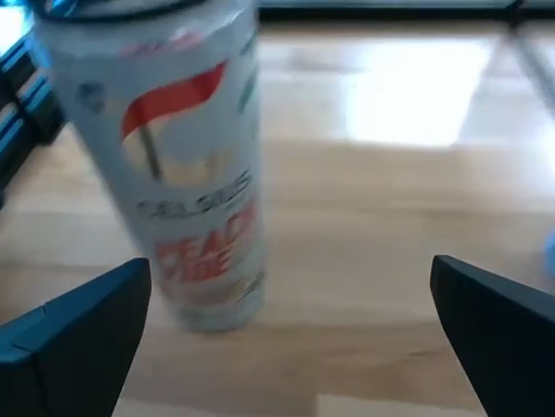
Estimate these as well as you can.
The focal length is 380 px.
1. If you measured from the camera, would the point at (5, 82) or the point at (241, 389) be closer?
point at (241, 389)
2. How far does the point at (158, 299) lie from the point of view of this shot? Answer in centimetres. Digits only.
20.1
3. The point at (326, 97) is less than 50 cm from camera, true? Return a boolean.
true
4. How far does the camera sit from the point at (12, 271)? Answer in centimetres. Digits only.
21.2
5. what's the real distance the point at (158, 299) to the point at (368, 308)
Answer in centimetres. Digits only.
11.2
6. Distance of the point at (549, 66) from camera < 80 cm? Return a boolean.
true
